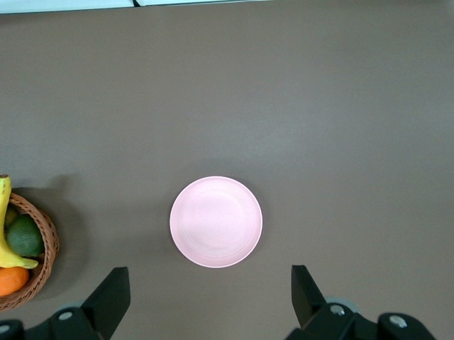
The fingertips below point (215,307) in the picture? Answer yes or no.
No

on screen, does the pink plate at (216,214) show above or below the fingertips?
Above

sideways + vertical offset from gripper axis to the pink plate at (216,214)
0.4 in to the left, then 3.3 in down

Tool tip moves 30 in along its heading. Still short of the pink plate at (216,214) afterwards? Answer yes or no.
No

